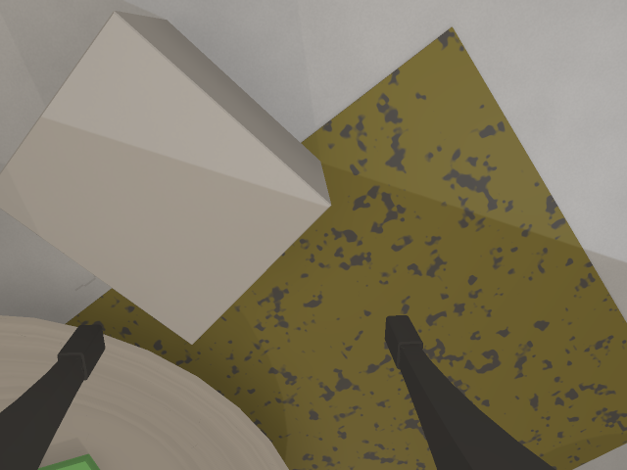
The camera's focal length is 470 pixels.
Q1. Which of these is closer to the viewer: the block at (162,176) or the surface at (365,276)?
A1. The block at (162,176)

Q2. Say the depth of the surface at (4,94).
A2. 16.2 centimetres

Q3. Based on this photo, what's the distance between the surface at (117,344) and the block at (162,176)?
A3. 8.8 centimetres

